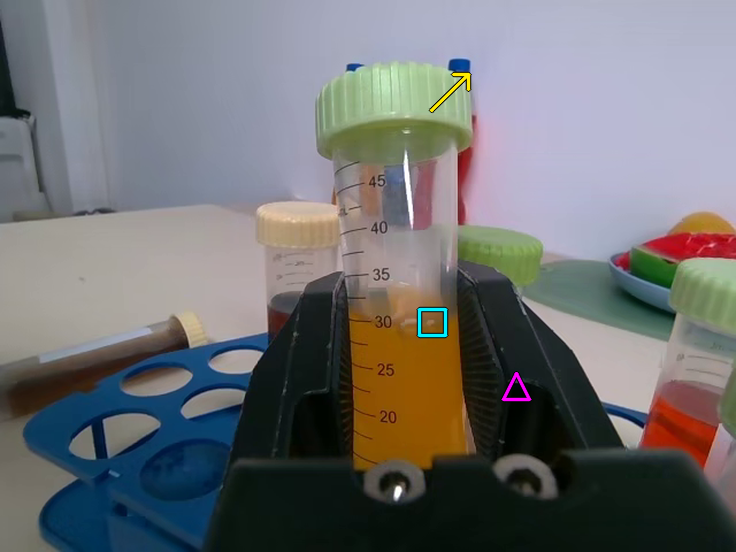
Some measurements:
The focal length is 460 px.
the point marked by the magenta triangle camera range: 6.5 centimeters.
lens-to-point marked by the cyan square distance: 9.4 centimeters.
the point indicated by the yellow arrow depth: 61.6 centimeters.
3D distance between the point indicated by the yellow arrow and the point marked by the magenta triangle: 63.4 centimeters.
